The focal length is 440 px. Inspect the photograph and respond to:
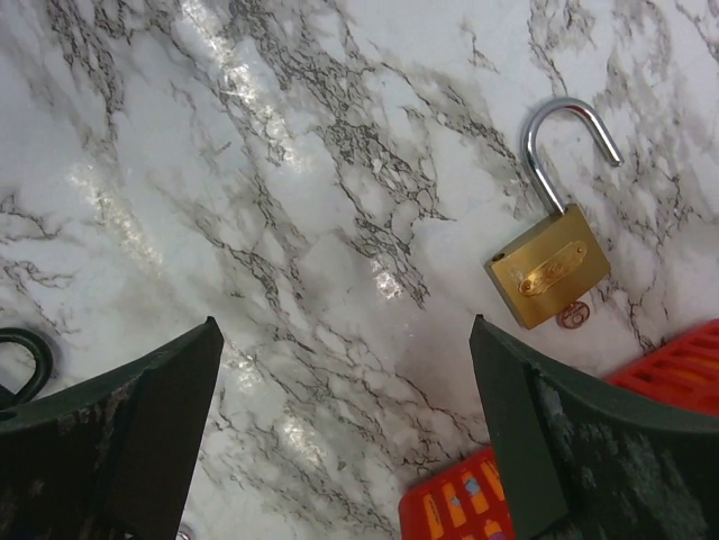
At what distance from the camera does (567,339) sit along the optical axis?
0.30 meters

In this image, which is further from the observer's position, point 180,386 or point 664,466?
point 180,386

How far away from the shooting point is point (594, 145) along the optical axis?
274 mm

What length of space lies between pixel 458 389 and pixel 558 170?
15.4cm

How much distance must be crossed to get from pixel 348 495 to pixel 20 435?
0.27m

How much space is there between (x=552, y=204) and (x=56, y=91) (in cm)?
28.7

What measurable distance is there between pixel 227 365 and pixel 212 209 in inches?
3.69

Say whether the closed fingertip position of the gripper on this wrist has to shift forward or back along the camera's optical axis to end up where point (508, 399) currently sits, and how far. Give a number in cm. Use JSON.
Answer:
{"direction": "back", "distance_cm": 3.9}

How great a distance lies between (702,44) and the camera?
0.27m

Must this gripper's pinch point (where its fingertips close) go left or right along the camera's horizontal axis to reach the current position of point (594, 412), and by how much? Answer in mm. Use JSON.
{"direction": "right", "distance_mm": 44}

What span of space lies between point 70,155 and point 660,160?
0.35 m

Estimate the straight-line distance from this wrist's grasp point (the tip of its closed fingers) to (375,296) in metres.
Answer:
0.12

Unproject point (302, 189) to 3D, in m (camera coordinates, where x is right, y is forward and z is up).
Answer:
(-0.035, 0.256, 0.048)

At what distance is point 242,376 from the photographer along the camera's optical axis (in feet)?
0.89

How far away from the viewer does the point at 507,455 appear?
112mm

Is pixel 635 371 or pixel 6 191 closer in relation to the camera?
pixel 6 191

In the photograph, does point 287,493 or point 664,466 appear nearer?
point 664,466

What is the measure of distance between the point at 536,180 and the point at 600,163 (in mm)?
45

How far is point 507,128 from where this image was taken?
265mm

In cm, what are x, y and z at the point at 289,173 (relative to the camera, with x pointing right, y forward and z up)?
(-4.2, 25.3, 5.7)

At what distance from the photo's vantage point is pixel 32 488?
0.210 feet

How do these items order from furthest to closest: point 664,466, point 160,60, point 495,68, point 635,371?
point 635,371
point 495,68
point 160,60
point 664,466

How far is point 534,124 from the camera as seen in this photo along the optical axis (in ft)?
0.87

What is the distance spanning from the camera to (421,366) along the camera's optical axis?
285 millimetres

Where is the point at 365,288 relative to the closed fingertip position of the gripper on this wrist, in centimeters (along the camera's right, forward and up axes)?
(0.8, 12.2, 1.0)

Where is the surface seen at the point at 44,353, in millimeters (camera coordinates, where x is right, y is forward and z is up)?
(-177, 242, -45)

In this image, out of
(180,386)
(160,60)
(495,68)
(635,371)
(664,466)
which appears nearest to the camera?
(664,466)
